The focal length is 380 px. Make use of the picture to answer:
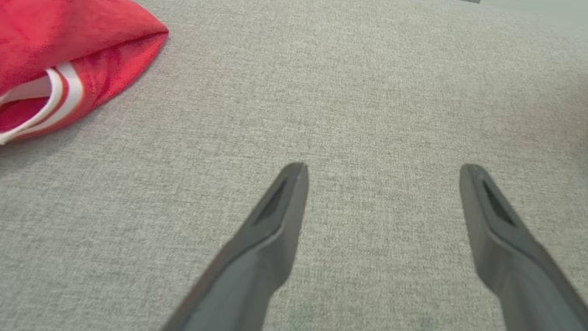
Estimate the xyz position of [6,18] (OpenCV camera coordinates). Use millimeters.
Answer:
(-127, -66, 190)

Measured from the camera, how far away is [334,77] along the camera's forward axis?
0.240m

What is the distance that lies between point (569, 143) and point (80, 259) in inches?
10.10

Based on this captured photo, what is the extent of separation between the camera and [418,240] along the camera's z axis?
0.540 feet

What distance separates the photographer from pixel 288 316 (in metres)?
0.148

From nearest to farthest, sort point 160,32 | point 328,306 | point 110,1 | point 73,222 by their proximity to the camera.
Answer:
point 328,306, point 73,222, point 110,1, point 160,32

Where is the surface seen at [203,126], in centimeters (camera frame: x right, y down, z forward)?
(-4.5, -2.0, 20.8)

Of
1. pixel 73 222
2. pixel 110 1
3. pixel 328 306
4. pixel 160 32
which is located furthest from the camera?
pixel 160 32

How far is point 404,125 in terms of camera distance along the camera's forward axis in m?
0.211

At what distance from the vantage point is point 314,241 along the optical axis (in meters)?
0.166

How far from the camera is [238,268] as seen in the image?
7.7cm

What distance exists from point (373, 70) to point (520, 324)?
205 millimetres

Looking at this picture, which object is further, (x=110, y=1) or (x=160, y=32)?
(x=160, y=32)

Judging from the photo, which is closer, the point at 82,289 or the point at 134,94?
the point at 82,289

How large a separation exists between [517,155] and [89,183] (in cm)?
21.6

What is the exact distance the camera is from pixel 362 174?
0.188m

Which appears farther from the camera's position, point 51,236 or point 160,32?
point 160,32

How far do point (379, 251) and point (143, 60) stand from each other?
0.570 feet

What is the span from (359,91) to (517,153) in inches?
3.98

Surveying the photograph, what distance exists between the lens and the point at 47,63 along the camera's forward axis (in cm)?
19.2

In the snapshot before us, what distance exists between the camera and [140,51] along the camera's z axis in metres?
0.240

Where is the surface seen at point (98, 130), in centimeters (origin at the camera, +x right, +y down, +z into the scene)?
(-9.4, -1.7, 20.6)

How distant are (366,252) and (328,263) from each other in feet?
0.057
